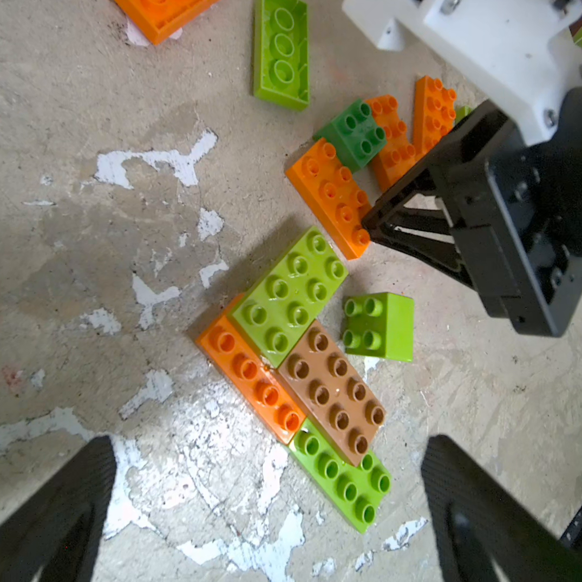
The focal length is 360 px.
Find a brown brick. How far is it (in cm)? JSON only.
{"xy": [332, 394], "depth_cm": 17.3}
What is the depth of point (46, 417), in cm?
13.7
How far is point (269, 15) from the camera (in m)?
0.211
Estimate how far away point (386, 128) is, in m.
0.235
